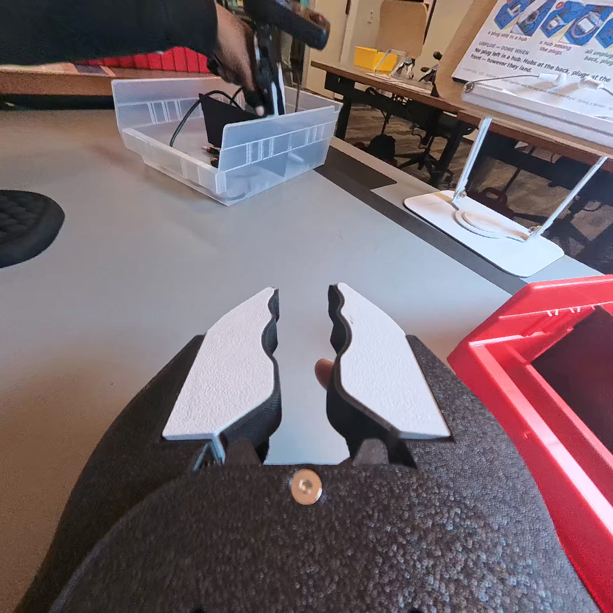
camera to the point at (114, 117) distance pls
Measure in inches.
about 21.3 inches
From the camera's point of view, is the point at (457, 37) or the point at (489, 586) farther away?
the point at (457, 37)
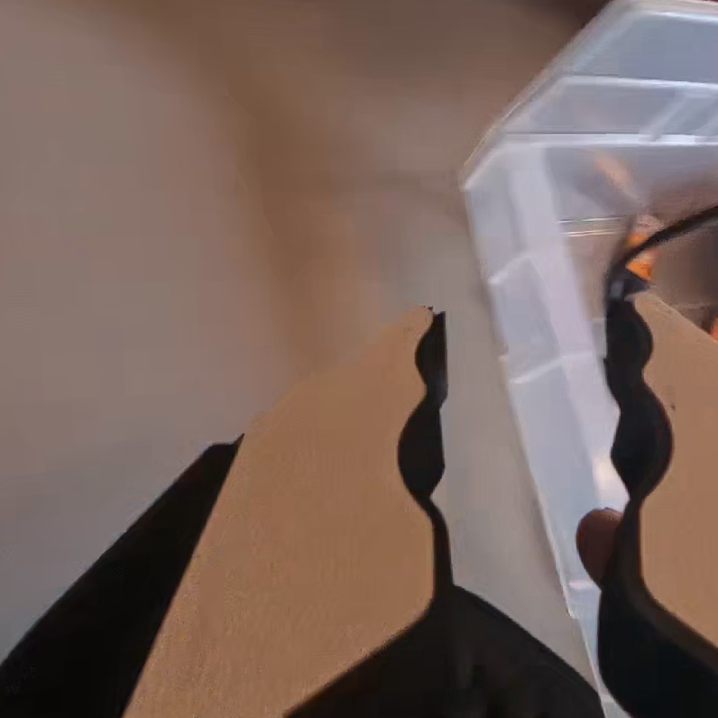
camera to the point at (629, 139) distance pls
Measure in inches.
about 8.6 inches
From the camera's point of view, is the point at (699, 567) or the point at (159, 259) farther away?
the point at (159, 259)
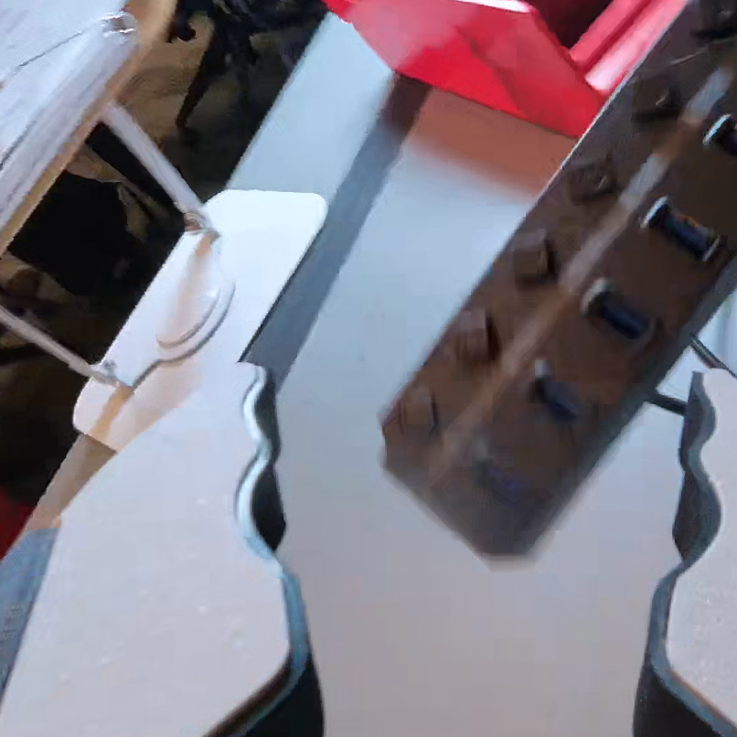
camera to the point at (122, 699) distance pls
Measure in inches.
about 2.8 inches
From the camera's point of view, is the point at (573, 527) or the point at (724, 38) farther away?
the point at (573, 527)
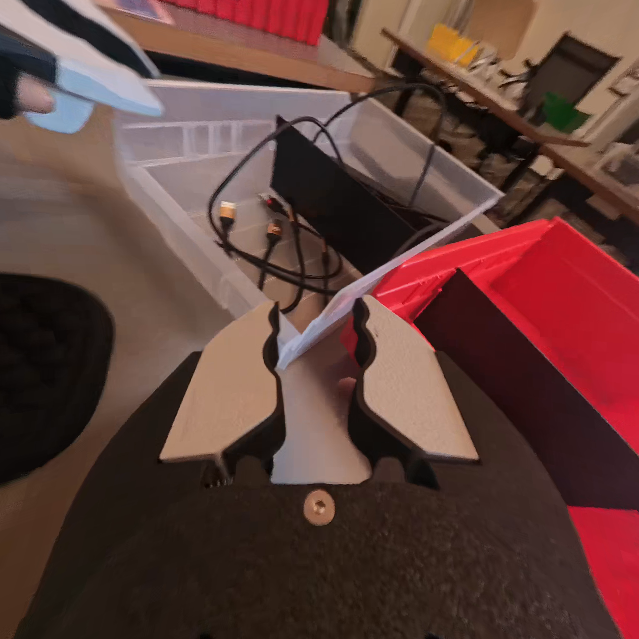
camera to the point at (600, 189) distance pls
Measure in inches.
about 42.8 inches
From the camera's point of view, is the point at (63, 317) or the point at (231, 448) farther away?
the point at (63, 317)
